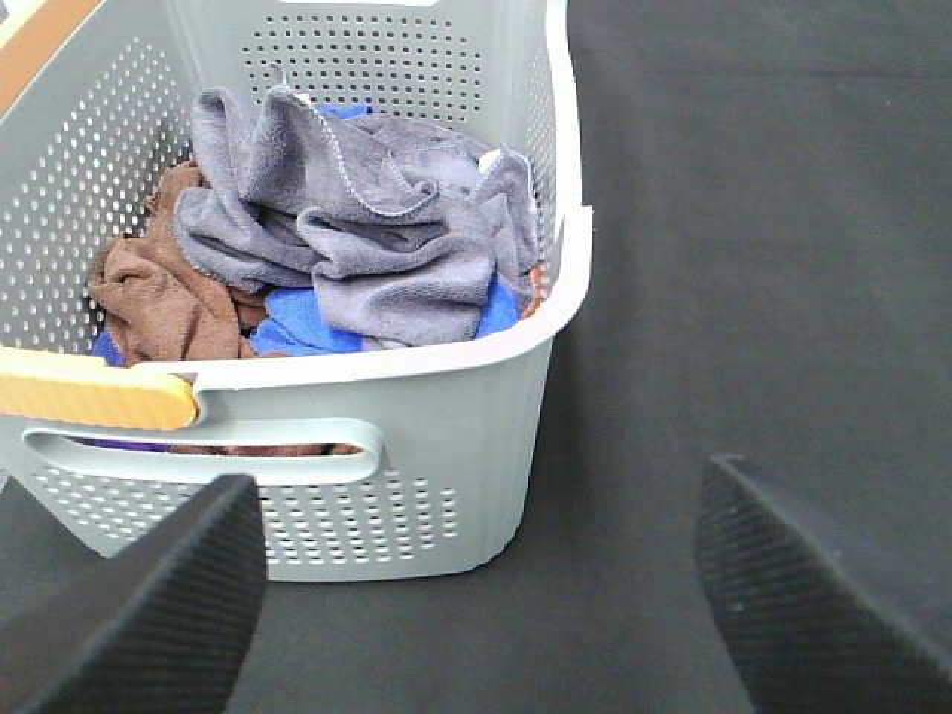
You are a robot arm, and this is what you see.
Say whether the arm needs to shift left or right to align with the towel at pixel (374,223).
left
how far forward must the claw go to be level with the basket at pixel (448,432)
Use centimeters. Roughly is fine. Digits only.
12
